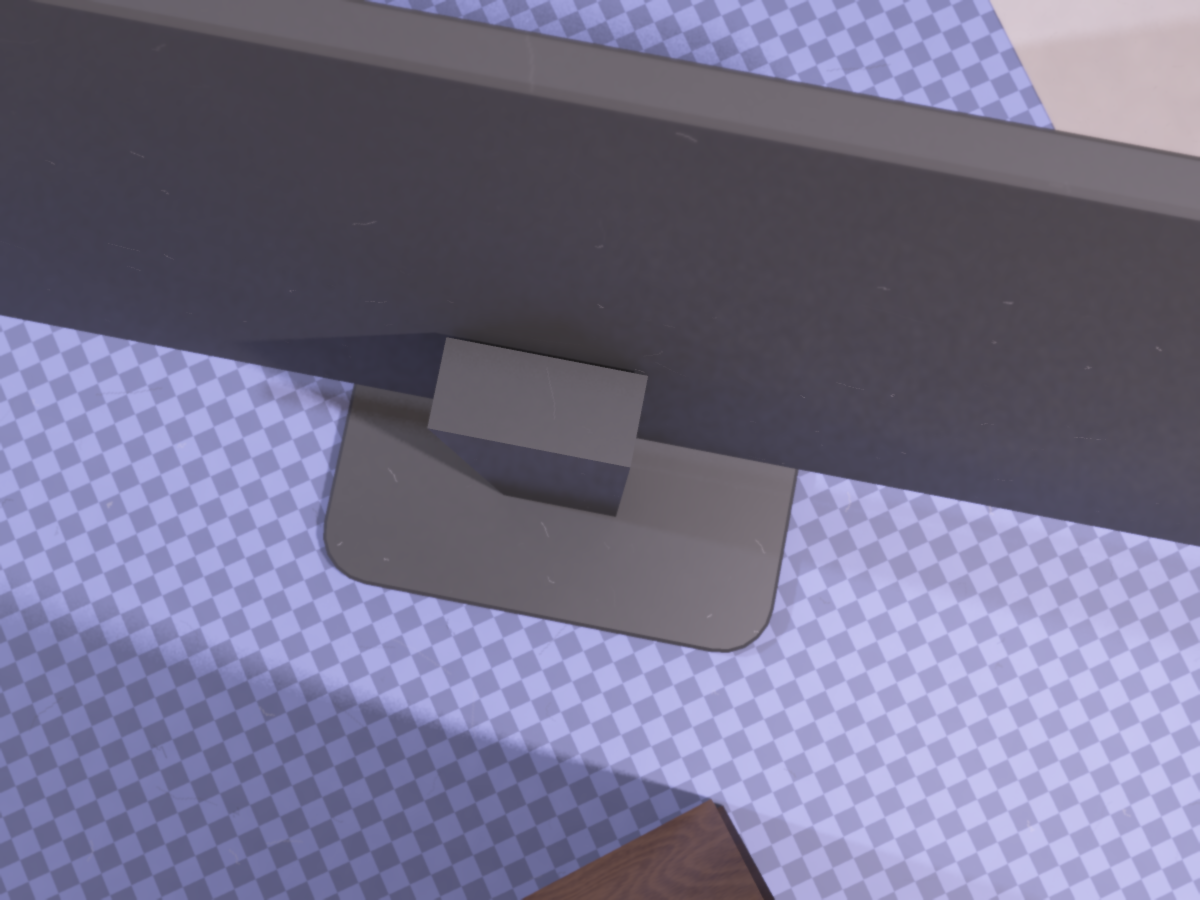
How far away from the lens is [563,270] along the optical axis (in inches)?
9.52

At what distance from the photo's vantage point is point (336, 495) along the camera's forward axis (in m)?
0.601

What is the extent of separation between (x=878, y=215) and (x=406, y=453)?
450 mm

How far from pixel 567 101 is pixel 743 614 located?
0.463 m

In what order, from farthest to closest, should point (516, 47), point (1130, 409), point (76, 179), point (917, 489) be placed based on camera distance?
point (917, 489) > point (1130, 409) > point (76, 179) > point (516, 47)

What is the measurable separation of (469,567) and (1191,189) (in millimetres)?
473

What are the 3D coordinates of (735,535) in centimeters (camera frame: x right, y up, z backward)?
(6.5, -4.1, -59.9)

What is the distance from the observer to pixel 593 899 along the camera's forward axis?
0.521 meters

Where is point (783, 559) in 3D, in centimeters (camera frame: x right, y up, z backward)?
(8.9, -5.3, -60.8)

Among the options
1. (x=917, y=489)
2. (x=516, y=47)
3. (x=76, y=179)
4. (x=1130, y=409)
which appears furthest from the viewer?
(x=917, y=489)

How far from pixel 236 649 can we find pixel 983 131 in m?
0.520

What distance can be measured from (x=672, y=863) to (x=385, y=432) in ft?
0.789

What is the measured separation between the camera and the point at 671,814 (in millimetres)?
596

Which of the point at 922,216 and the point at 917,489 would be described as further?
the point at 917,489

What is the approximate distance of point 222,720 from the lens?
0.600 m

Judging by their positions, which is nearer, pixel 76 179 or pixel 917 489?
pixel 76 179

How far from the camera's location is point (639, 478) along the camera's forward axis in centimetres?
60.2

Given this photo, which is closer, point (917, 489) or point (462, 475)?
point (917, 489)

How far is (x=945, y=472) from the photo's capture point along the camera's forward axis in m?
0.419

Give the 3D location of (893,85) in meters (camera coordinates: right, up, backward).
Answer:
(0.148, 0.184, -0.633)

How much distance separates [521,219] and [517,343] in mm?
121

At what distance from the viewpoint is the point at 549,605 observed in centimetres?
59.6

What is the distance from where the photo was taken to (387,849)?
0.594m
